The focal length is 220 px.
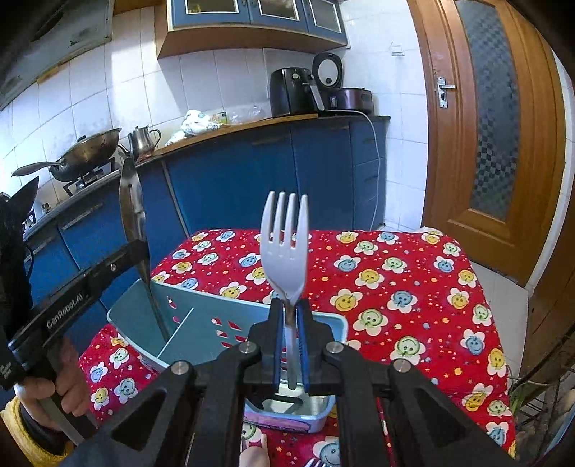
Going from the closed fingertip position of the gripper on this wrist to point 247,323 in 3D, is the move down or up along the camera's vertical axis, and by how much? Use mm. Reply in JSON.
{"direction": "down", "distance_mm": 20}

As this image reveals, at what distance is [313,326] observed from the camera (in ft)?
0.310

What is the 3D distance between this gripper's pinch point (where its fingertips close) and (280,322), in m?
0.032

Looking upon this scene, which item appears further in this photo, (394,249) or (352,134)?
(352,134)

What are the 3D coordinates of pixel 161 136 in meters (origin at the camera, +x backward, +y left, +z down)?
(-0.842, 0.614, -0.552)

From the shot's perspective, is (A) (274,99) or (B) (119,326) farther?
(A) (274,99)

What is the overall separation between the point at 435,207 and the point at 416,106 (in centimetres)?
60.7

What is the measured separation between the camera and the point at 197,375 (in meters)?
0.065

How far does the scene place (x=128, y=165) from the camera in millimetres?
143

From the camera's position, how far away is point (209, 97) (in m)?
0.901

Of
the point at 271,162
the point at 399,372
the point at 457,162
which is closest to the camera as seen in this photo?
the point at 399,372

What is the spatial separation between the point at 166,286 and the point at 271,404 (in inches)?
5.92

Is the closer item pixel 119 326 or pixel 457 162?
pixel 119 326

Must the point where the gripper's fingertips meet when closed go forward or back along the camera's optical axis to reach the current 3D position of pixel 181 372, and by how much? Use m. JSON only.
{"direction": "back", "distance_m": 0.067}

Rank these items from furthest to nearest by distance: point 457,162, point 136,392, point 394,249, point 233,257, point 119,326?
1. point 457,162
2. point 233,257
3. point 394,249
4. point 136,392
5. point 119,326

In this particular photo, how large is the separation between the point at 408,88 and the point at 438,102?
215mm

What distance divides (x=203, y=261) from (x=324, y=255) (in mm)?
216

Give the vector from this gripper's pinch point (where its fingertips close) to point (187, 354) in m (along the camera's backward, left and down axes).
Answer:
(-0.029, 0.086, 0.052)

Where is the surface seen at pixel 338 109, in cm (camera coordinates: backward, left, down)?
(-104.2, -28.7, -79.4)

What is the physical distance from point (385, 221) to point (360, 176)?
52.0cm

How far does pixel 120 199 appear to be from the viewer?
0.472 ft

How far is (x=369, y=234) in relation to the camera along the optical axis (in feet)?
1.240

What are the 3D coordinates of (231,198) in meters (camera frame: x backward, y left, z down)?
(-0.699, 0.186, -0.170)

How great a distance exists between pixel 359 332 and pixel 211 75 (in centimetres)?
128.4

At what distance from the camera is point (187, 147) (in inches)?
20.68

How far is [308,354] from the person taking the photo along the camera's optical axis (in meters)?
0.077

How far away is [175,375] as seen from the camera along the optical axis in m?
0.060
